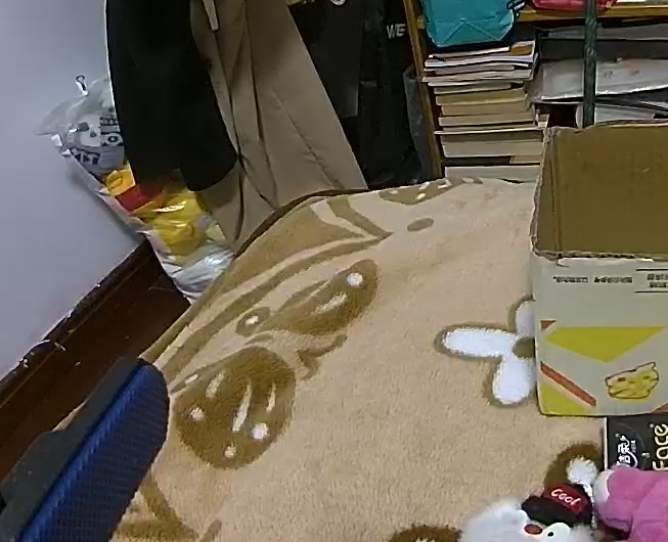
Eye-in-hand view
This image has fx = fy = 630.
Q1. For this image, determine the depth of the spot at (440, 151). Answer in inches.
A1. The spot at (440, 151) appears at a camera distance of 61.1 in.

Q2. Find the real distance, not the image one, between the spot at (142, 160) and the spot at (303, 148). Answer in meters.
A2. distance from the spot at (142, 160) to the spot at (303, 148) is roughly 0.370 m

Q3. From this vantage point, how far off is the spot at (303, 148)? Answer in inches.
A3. In this image, the depth of the spot at (303, 148) is roughly 55.8 in.

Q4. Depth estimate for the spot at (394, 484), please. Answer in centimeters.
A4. From the viewpoint of this photo, the spot at (394, 484) is 47.5 cm away.

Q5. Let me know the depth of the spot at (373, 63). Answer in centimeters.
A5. The spot at (373, 63) sits 150.2 cm from the camera.

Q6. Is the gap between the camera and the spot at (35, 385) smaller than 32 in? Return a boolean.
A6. false

